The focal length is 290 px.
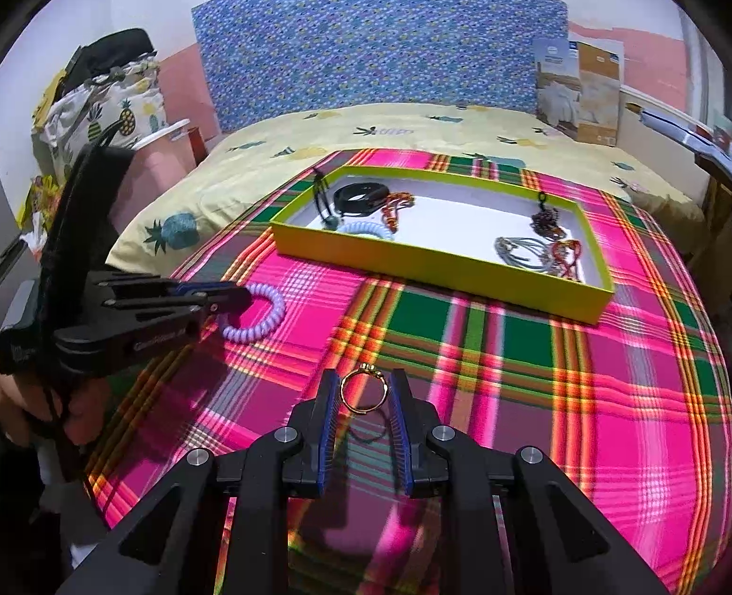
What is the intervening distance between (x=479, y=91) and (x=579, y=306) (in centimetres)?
151.4

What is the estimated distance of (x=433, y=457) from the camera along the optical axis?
7.1cm

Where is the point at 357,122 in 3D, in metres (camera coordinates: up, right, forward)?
(0.674, -0.030, 0.974)

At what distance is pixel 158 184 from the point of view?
784 mm

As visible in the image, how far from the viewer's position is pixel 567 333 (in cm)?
16.7

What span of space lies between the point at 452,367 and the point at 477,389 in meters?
0.02

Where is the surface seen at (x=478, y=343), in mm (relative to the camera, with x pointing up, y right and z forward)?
(-28, 71, 172)

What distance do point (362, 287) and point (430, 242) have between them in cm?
8.0

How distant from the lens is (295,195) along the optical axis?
348mm

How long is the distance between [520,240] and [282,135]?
1.04 m

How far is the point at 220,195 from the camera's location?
1.858 ft

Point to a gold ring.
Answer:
(364, 390)

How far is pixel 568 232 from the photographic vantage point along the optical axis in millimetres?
252

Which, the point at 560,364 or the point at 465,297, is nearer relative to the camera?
the point at 560,364

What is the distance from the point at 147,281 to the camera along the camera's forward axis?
0.16 meters

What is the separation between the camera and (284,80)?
1093 mm

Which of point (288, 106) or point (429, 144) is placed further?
point (288, 106)

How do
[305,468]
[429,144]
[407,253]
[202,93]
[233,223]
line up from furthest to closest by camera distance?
[202,93] → [429,144] → [233,223] → [407,253] → [305,468]
